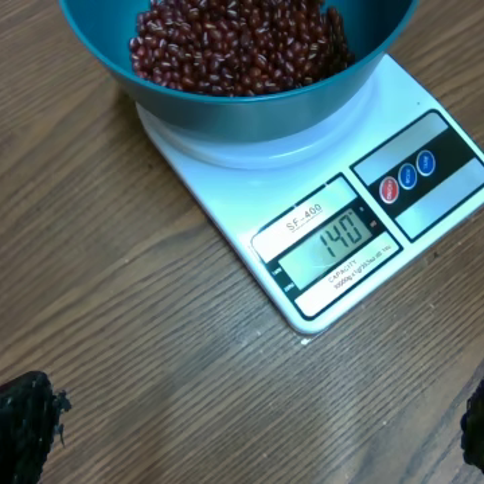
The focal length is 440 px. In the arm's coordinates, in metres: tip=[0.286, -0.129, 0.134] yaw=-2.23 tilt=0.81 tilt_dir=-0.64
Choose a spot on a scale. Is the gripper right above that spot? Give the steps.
Scale: pixel (241, 202)
Going straight down, the gripper lands at: (272, 402)
Gap right in the picture ≈ -0.017 m
Gap up in the picture ≈ 0.104 m
Picture right, in the arm's axes = (cos(yaw), sin(yaw)) = (cos(-2.23), sin(-2.23)) = (-0.612, -0.790)
Picture up, in the arm's axes = (-sin(yaw), cos(yaw)) = (0.790, -0.612)
Move = gap right · picture right + gap up · picture up = -0.017 · (-0.612, -0.790) + 0.104 · (0.790, -0.612) = (0.093, -0.050) m
Goal = tip + move = (0.286, -0.129) + (0.093, -0.050) = (0.379, -0.179) m
Length of the move = √(0.093² + (-0.050)²) = 0.106 m
Lined up (within 0.02 m)? 0.106 ≥ 0.02, so no
